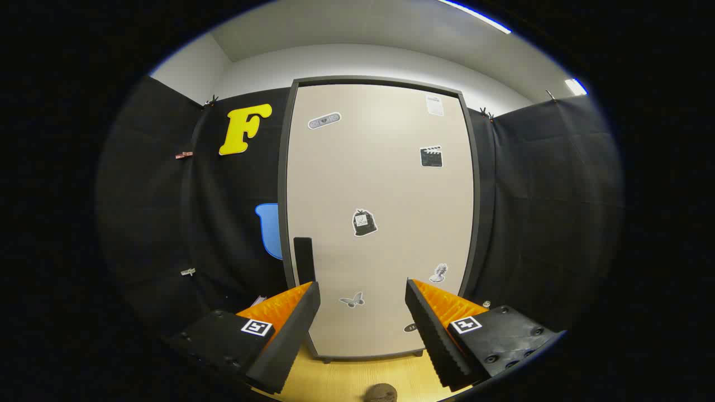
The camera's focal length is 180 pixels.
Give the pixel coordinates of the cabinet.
[380, 218]
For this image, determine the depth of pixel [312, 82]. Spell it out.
Twenty-seven centimetres.
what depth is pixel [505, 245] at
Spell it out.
Seventy-nine centimetres.
